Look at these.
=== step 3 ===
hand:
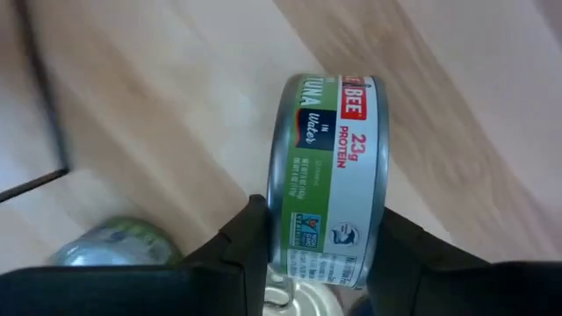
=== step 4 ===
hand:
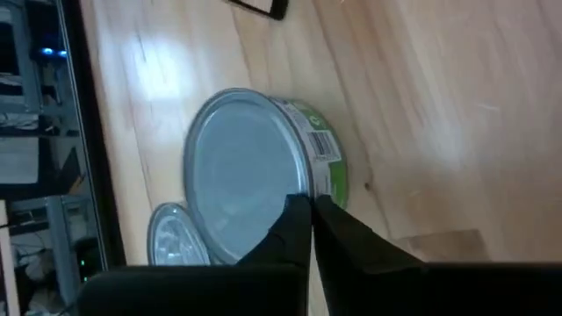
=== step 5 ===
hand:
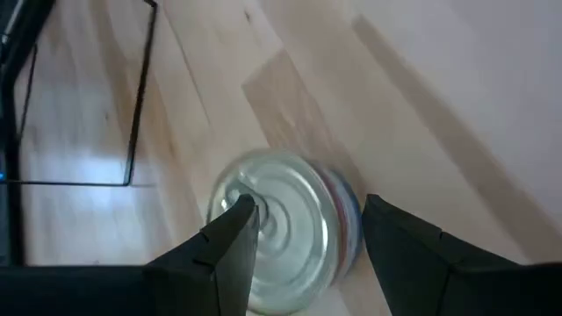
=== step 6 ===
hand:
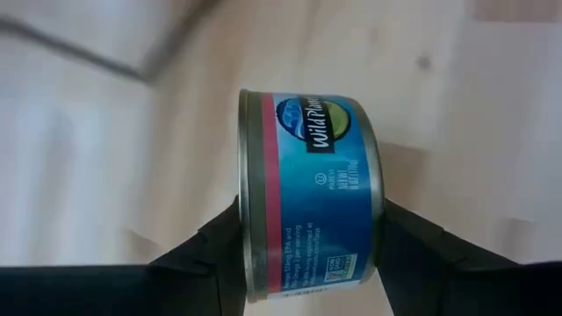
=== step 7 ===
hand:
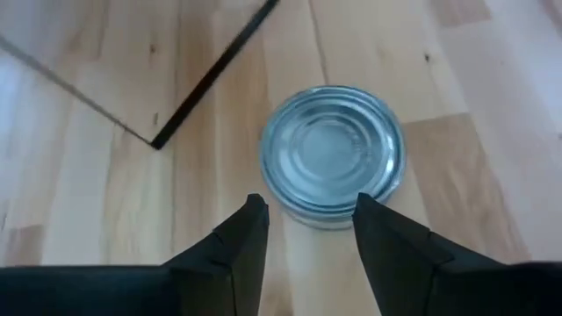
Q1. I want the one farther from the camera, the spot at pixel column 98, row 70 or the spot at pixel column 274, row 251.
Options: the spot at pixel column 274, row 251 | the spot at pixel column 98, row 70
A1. the spot at pixel column 98, row 70

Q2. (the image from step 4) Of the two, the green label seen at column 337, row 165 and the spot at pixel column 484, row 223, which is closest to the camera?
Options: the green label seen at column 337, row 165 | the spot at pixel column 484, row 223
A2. the spot at pixel column 484, row 223

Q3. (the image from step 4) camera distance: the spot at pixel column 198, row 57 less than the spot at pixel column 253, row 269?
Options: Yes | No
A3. No

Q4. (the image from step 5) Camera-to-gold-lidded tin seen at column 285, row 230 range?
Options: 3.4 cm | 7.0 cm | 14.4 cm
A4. 14.4 cm

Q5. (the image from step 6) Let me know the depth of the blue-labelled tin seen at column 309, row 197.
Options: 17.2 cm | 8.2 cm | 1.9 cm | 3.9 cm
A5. 8.2 cm

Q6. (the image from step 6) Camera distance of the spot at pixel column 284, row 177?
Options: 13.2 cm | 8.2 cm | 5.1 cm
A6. 8.2 cm

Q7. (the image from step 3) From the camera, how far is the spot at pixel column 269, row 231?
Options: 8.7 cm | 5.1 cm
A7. 8.7 cm

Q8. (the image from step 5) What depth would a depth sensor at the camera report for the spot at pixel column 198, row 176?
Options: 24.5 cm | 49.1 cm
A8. 24.5 cm

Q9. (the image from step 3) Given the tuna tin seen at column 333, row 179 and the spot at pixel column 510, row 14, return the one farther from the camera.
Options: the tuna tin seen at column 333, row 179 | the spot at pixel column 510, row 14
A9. the spot at pixel column 510, row 14

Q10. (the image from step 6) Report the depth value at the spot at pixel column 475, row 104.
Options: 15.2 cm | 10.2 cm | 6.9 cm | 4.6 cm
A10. 15.2 cm

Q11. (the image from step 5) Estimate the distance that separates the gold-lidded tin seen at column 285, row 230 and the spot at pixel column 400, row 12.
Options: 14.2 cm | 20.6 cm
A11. 14.2 cm

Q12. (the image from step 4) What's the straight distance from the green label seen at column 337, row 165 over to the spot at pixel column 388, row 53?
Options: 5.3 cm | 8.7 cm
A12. 5.3 cm

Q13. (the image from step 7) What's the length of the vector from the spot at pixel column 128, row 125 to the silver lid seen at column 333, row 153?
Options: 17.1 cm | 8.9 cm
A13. 17.1 cm

